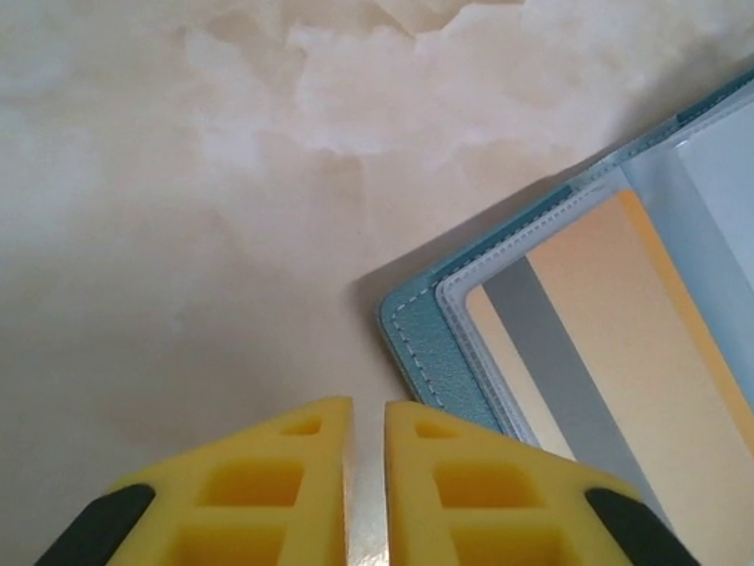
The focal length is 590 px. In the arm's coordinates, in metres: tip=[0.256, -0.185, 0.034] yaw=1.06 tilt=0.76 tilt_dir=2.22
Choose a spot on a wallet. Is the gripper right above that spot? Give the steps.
Wallet: at (647, 327)
Where the gripper would land: (329, 414)
Offset right in the picture ≈ 0.071 m
Offset up in the picture ≈ 0.017 m
Picture right, in the arm's axes = (cos(yaw), sin(yaw)) = (cos(1.06), sin(1.06)) = (0.489, 0.872)
Picture up, in the arm's axes = (-sin(yaw), cos(yaw)) = (-0.872, 0.489)
Move = offset right × picture right + offset up × picture up = 0.071 × (0.489, 0.872) + 0.017 × (-0.872, 0.489) = (0.020, 0.070) m
Goal = tip + move = (0.256, -0.185) + (0.020, 0.070) = (0.276, -0.115) m
Distance to move = √(0.020² + 0.070²) = 0.073 m
Lined up (within 0.02 m)? 0.073 ≥ 0.02, so no
